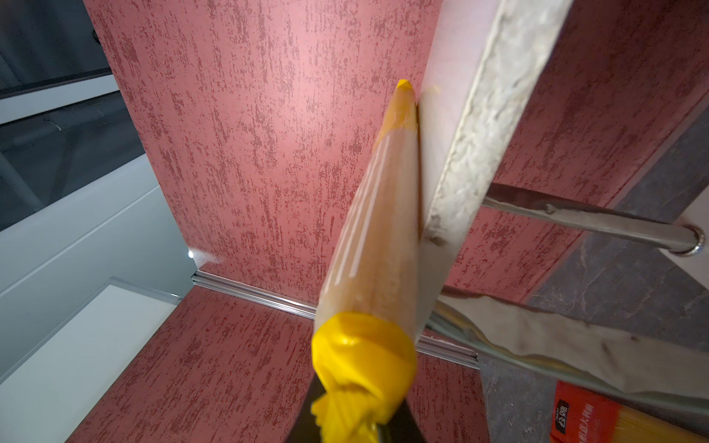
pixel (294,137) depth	48cm
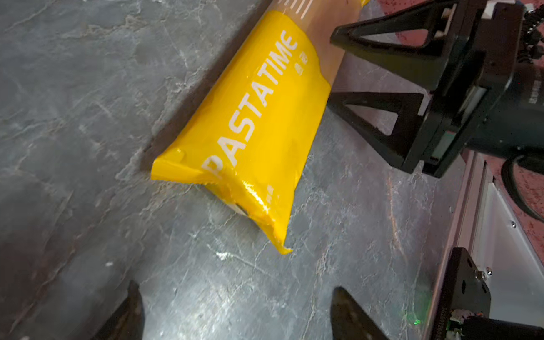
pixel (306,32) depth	23cm
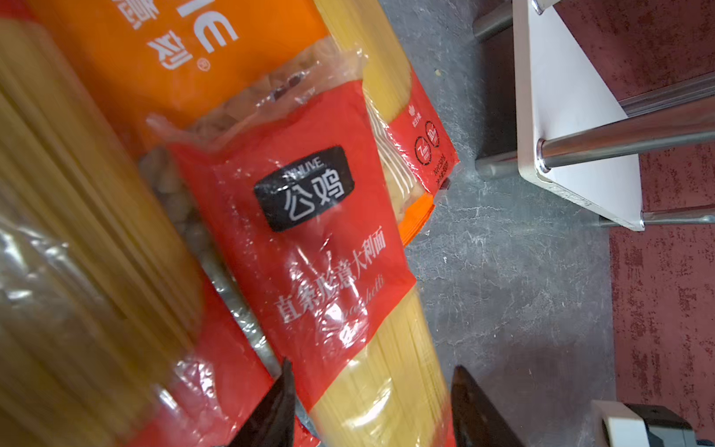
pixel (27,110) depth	9cm
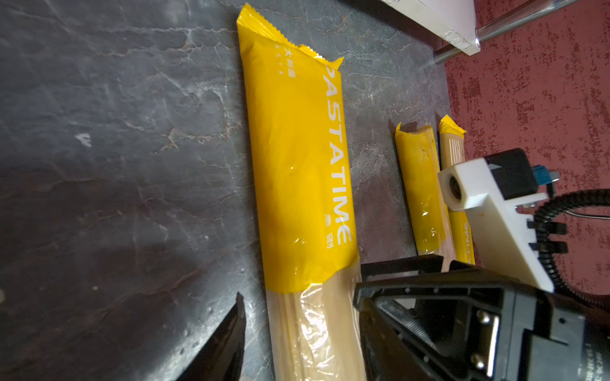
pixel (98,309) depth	9cm
